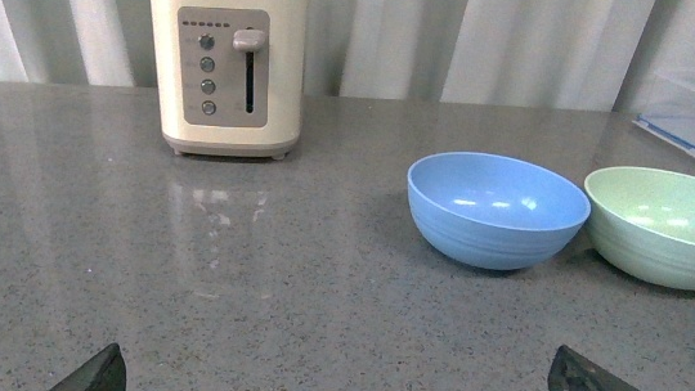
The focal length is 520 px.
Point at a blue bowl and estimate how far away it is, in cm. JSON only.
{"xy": [496, 212], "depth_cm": 44.3}
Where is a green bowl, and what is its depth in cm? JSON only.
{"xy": [657, 257], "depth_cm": 35.4}
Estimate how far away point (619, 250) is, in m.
0.374
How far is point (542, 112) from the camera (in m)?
0.773
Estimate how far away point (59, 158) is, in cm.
55.7
